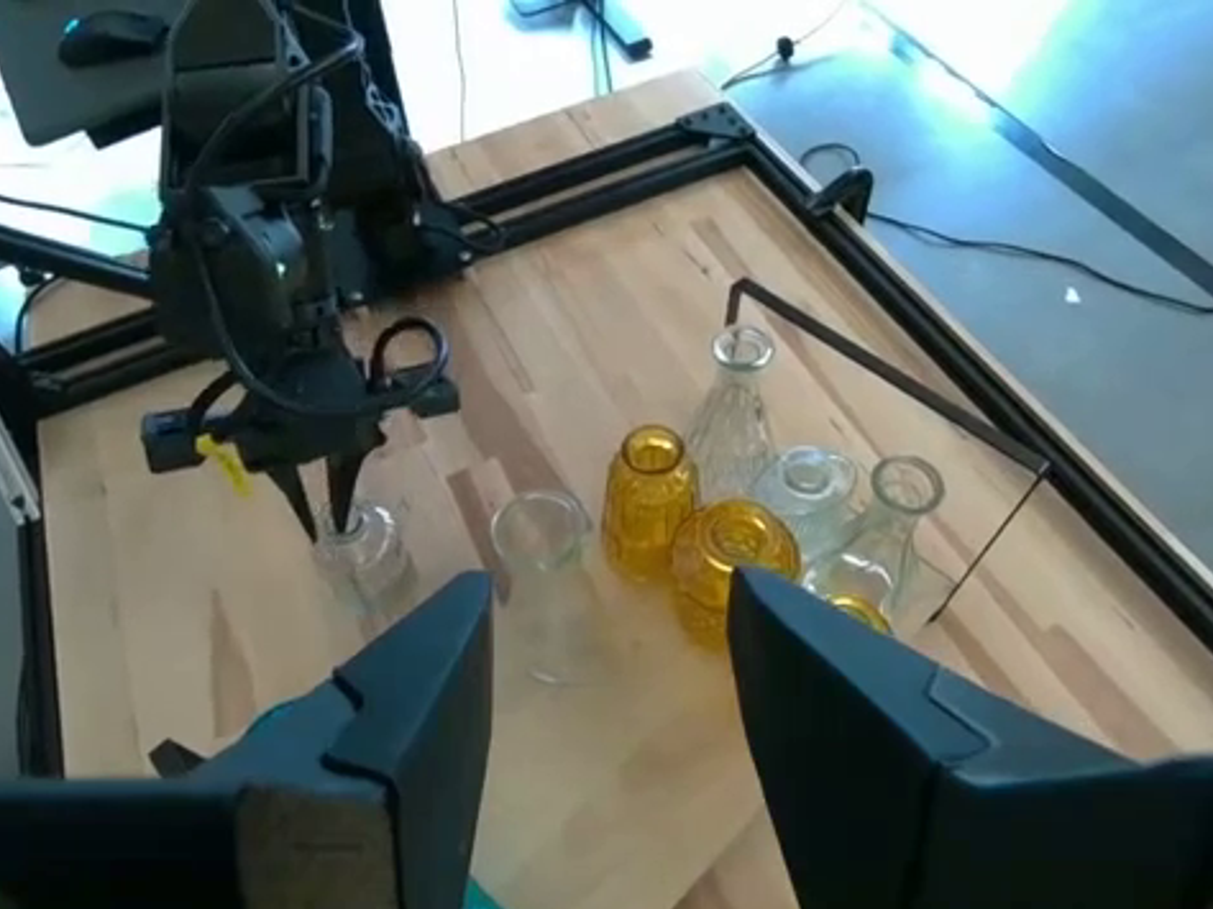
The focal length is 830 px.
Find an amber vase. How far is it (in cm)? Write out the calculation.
Position in the image: (653, 477)
Edges: (604, 497), (693, 508)
Apparent size = √((693 − 604)² + (508 − 497)²) = 90 px
Actual size ≈ 5.3 cm
Distance = focal length × actual size ÷ apparent size = 830 × 5.3 ÷ 90 = 48.9 cm
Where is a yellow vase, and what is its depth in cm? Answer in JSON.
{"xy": [733, 536], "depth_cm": 46.0}
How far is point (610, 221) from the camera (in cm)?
82.0
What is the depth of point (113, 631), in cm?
61.9
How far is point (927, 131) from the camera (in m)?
2.208
